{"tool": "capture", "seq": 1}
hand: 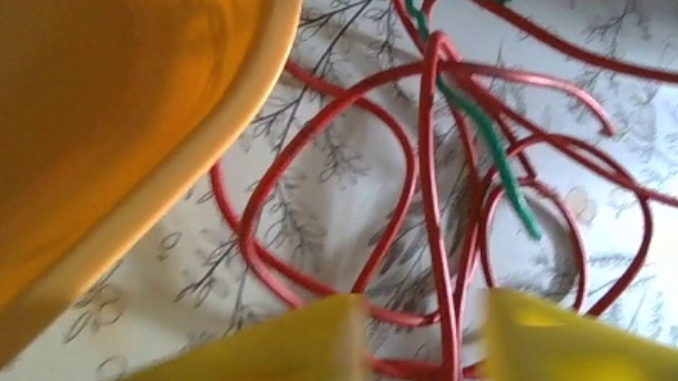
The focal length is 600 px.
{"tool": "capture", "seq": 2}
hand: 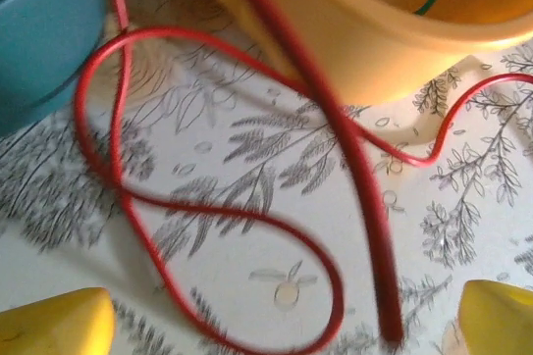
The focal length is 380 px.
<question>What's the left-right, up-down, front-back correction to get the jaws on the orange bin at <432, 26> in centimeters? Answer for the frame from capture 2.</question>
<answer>right 3, then up 6, then forward 2</answer>
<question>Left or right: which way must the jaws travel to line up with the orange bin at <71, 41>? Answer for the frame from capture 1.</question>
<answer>left</answer>
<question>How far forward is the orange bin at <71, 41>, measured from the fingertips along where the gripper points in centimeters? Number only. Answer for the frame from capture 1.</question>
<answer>7</answer>
